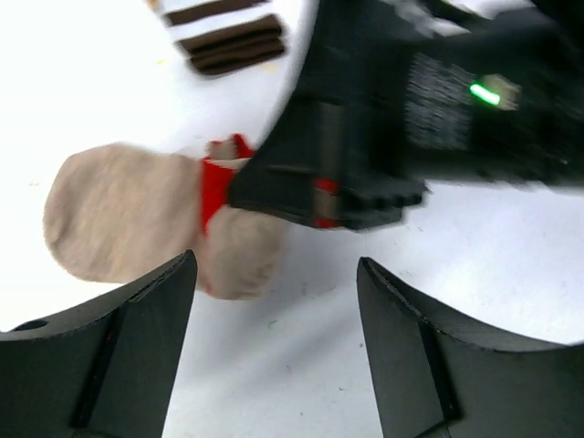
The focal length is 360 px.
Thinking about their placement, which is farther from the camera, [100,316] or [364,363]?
[364,363]

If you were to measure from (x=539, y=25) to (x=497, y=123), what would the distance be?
2.8 cm

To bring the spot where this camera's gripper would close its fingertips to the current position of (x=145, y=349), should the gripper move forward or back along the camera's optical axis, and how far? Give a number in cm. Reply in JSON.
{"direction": "back", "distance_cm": 5.2}

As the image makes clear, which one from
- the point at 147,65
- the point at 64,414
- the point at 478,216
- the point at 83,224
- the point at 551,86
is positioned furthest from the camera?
the point at 478,216

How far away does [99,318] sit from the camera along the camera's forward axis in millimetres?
81

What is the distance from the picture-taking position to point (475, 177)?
12.4cm

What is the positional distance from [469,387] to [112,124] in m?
0.232

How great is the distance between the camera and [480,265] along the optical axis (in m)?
0.269

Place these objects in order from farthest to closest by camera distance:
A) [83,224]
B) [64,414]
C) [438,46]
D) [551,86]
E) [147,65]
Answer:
1. [147,65]
2. [83,224]
3. [438,46]
4. [551,86]
5. [64,414]

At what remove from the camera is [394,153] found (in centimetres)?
13.4

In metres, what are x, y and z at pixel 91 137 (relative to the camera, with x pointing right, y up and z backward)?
(-0.122, 0.051, -0.217)

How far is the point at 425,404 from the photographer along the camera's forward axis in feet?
0.245

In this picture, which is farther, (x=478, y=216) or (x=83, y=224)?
(x=478, y=216)

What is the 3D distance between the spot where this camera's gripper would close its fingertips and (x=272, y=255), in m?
0.064

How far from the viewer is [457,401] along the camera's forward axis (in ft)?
0.200

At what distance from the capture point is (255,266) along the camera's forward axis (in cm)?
20.8

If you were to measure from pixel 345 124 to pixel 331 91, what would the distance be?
0.016 meters

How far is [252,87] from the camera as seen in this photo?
24.5 cm

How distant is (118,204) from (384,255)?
17.8 cm

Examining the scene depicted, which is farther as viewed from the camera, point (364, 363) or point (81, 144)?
point (364, 363)

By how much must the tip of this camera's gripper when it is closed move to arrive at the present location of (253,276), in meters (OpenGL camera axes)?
(-0.016, -0.014, -0.059)

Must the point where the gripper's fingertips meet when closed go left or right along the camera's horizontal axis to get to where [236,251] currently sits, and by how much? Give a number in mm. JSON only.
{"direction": "left", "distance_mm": 25}

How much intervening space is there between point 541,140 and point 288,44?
199 millimetres

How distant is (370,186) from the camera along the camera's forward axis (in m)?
0.136

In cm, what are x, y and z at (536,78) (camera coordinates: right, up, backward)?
(6.8, 3.9, -9.8)

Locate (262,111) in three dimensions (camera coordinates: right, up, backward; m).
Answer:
(-0.019, 0.075, -0.244)

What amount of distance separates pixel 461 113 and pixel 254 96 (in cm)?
16.3
